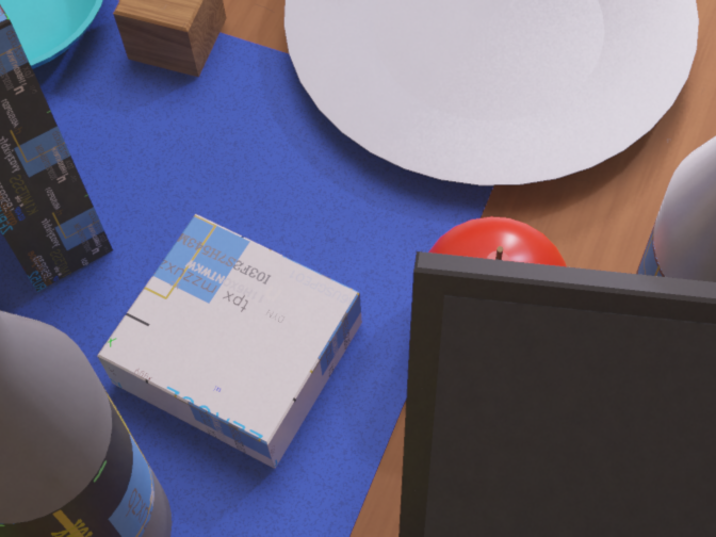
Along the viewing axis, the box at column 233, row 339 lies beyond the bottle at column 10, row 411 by 158 millimeters.
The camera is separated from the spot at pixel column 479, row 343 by 354 millimeters.
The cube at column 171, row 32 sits 573 millimeters from the camera.
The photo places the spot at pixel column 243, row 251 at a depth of 521 millimeters.
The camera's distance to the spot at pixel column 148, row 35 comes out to 582 millimeters.
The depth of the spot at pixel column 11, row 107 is 446 millimeters.
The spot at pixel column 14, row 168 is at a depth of 474 millimeters.
